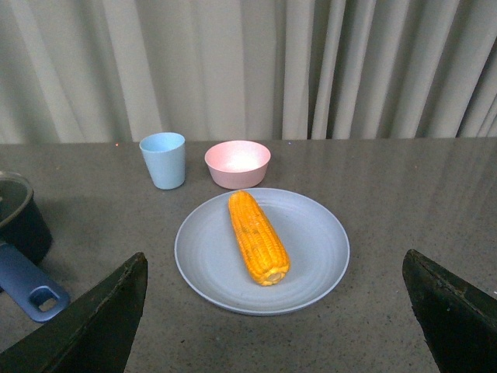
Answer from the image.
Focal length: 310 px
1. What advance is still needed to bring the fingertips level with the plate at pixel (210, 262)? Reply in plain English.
Approx. 22.2 cm.
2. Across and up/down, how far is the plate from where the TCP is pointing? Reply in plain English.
Move 5.8 cm to the left and 21.0 cm down.
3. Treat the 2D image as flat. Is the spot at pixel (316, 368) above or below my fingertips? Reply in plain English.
The spot at pixel (316, 368) appears below the fingertips in the 2D image.
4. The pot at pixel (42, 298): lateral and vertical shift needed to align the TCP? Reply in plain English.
18.6 cm to the left and 14.3 cm down.
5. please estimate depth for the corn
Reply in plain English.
The camera is 35.6 cm from the corn.
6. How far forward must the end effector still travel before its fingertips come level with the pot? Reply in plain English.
10.5 cm more.
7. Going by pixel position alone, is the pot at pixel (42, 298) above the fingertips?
No.
